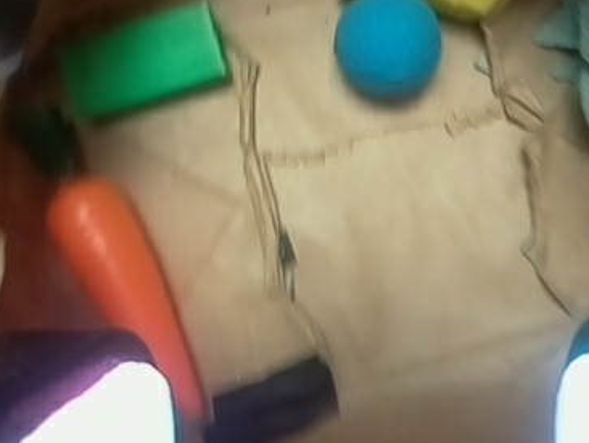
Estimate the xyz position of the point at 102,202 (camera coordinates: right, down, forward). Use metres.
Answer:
(-0.071, -0.007, 0.201)

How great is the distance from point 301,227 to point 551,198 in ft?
0.334

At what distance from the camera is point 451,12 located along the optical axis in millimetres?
197

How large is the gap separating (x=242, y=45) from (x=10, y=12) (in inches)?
3.83

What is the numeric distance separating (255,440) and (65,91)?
15.6 centimetres

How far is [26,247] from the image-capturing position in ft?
0.623

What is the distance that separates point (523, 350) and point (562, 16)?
134 millimetres

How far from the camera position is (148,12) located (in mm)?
218

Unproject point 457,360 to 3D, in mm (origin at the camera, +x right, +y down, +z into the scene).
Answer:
(64, 55, 207)

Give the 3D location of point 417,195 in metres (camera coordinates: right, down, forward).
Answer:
(0.049, -0.010, 0.212)

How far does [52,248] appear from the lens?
202mm

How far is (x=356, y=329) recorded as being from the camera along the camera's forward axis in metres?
0.211

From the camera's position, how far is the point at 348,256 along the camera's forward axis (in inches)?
8.40

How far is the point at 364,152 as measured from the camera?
8.45 inches

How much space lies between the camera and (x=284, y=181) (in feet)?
0.712

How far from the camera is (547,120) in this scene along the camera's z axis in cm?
20.4

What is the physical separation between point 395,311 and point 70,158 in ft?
0.468

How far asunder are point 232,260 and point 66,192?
0.067 meters
